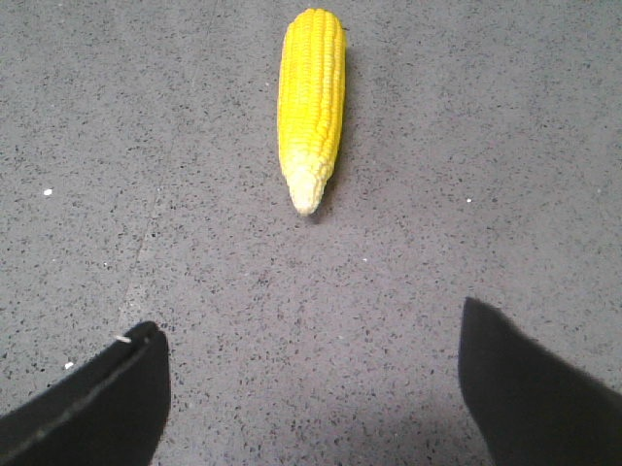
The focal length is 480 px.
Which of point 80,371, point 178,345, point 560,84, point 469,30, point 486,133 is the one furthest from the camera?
point 469,30

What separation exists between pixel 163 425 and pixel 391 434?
0.171 m

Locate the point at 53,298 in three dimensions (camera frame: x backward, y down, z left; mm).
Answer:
(-298, 48, 157)

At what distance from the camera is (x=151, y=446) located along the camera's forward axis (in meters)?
0.104

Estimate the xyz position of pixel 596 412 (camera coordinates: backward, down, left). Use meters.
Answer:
(-0.072, 0.028, -0.043)

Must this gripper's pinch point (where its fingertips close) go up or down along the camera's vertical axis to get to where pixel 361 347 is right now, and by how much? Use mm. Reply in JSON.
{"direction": "down", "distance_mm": 41}

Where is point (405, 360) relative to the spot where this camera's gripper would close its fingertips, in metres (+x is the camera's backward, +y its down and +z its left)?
(-0.156, 0.047, -0.052)

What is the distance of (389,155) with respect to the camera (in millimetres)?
358

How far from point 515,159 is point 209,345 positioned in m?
0.250

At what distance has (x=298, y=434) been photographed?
252mm

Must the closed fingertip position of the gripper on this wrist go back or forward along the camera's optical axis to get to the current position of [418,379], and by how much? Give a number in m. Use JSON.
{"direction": "forward", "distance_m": 0.150}

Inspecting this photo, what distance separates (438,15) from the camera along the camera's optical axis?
452mm

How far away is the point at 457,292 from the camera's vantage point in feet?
0.966

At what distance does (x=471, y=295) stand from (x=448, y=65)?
21.6 cm

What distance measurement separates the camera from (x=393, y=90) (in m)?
0.397

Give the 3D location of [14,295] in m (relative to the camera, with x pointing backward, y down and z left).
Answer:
(-0.299, 0.046, 0.182)

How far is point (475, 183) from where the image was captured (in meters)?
0.340

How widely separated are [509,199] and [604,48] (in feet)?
0.660

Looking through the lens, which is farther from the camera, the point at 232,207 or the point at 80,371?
the point at 232,207

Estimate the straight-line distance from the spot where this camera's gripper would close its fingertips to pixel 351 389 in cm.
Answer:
16.1

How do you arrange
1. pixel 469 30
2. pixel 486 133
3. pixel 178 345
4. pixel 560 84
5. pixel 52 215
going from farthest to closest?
pixel 469 30 → pixel 560 84 → pixel 486 133 → pixel 52 215 → pixel 178 345

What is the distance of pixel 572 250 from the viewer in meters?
0.309

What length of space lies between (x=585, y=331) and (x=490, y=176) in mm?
120

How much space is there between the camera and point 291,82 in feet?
1.130

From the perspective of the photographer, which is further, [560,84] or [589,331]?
[560,84]

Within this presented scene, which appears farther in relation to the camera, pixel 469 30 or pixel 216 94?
pixel 469 30

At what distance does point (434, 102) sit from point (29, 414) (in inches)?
14.47
